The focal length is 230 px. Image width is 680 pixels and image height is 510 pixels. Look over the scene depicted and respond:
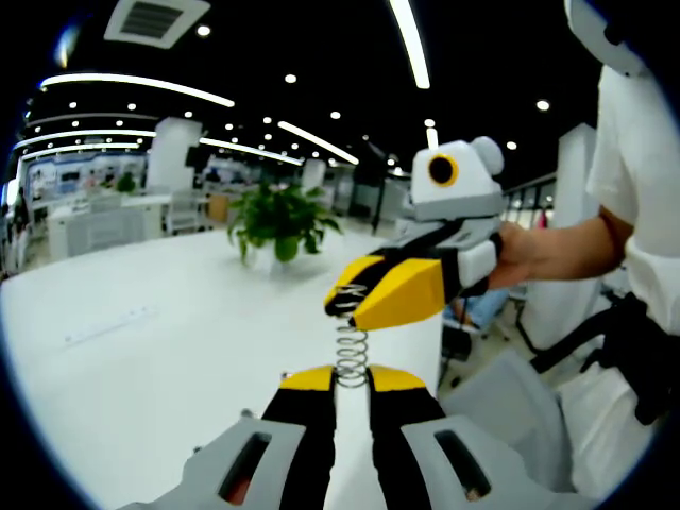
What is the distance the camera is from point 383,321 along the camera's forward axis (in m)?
0.09

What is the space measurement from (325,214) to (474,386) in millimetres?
618

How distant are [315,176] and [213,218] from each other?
279.8 cm

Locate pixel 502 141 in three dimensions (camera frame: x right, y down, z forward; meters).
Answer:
(2.853, -2.182, 3.020)

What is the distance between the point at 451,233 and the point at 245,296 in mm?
517

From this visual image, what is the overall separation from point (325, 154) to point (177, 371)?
5938 millimetres

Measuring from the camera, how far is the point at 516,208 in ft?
12.88

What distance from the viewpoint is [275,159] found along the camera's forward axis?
5.29 m

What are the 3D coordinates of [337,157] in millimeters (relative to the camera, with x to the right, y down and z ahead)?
(-258, -2669, 5473)

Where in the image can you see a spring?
[351,353]

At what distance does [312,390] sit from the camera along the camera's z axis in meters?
0.08

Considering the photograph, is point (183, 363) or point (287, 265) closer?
point (183, 363)

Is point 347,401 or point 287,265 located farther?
point 287,265

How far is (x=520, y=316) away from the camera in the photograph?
204.5 cm

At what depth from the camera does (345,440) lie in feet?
0.74

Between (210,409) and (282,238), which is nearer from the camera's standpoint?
(210,409)

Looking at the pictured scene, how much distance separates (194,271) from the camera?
0.59 meters

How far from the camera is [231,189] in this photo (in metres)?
4.76
